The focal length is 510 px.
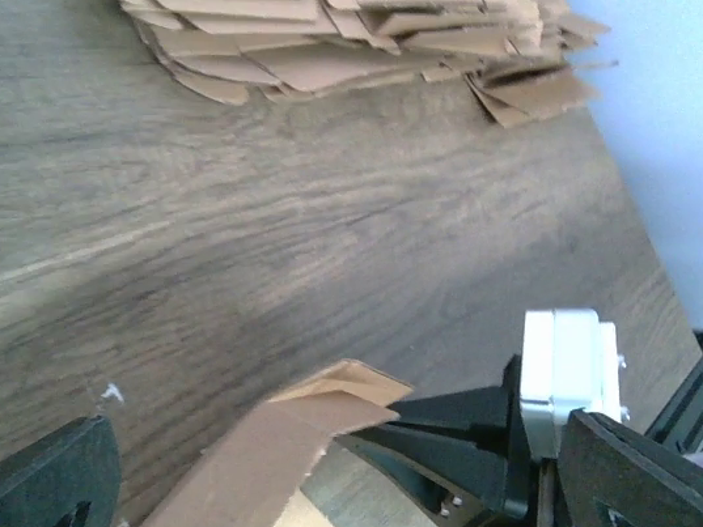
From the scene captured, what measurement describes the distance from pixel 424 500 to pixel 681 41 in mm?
610

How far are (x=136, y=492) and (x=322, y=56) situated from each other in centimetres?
30.3

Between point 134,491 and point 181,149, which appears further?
point 181,149

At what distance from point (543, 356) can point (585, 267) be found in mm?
405

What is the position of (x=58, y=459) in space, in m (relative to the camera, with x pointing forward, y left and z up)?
(0.074, 0.043, -0.029)

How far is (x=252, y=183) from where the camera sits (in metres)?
0.340

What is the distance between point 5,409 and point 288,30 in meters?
0.278

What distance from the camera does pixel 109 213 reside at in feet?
0.928

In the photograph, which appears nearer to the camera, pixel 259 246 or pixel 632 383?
pixel 259 246

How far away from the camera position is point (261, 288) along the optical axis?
1.061 feet

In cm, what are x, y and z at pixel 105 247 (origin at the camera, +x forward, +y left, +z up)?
(27.7, 13.5, 0.9)

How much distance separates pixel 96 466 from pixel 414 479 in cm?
18.7

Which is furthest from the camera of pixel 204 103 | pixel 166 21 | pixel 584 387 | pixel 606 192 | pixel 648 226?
pixel 648 226

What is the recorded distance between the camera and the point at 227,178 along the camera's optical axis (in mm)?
330

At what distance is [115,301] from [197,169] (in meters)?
0.098

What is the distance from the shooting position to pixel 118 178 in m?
0.291

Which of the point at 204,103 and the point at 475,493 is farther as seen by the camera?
the point at 204,103

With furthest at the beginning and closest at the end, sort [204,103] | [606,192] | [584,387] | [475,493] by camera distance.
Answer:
[606,192] > [204,103] > [475,493] > [584,387]

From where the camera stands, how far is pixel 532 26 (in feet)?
1.624

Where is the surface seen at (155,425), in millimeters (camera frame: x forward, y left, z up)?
(268, 104, -86)

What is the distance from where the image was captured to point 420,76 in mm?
469

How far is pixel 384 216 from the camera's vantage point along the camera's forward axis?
15.69 inches

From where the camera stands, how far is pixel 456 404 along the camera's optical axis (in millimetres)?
227
